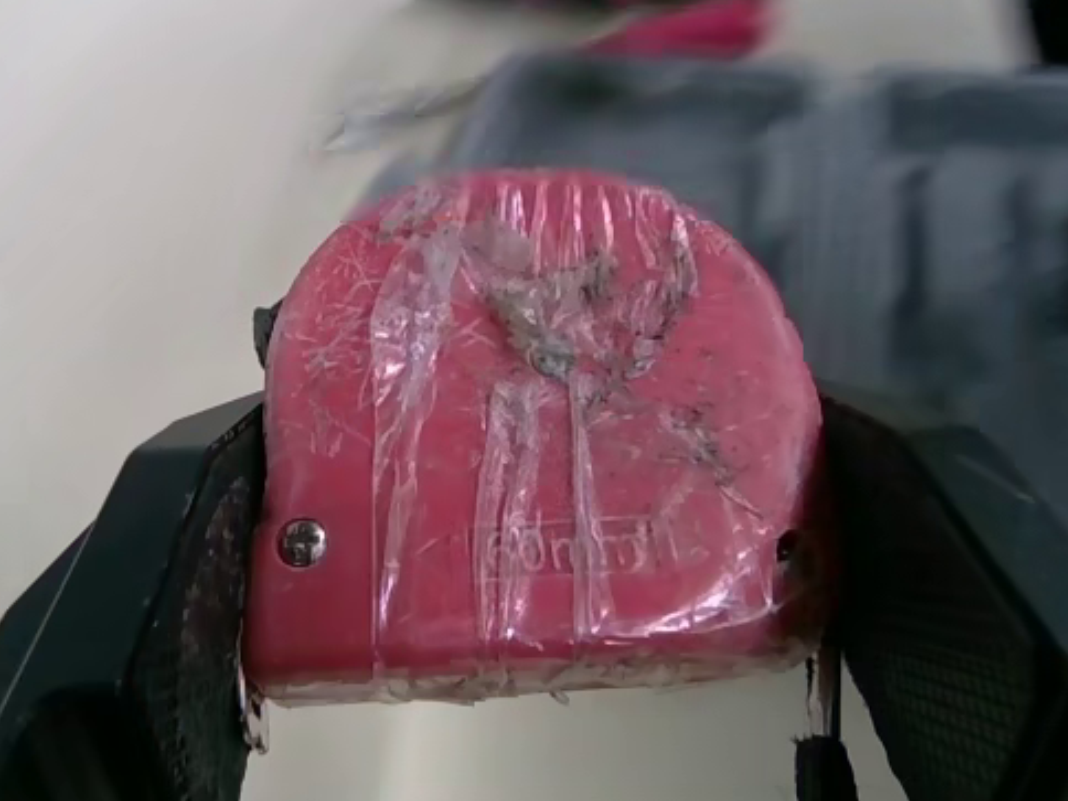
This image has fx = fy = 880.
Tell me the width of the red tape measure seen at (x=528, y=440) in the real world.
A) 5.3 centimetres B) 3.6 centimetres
A) 5.3 centimetres
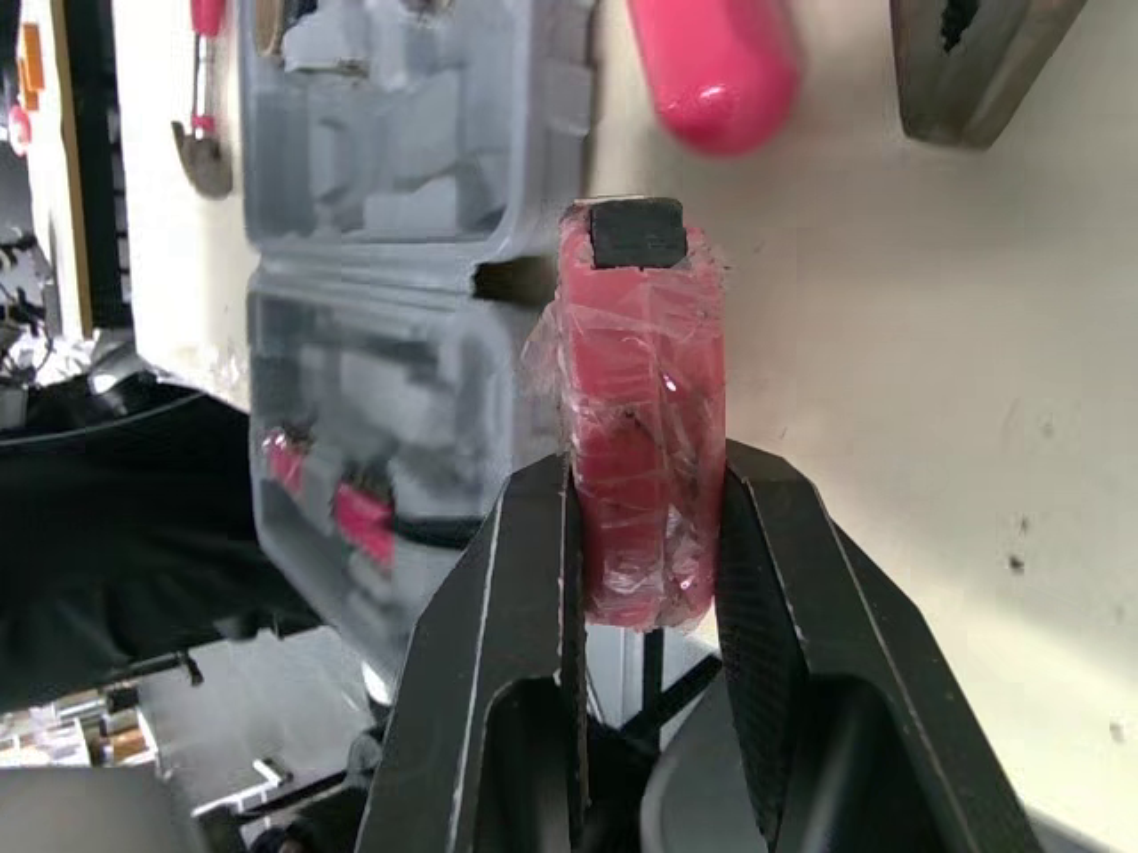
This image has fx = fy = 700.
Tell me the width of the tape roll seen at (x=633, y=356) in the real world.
1.8 centimetres
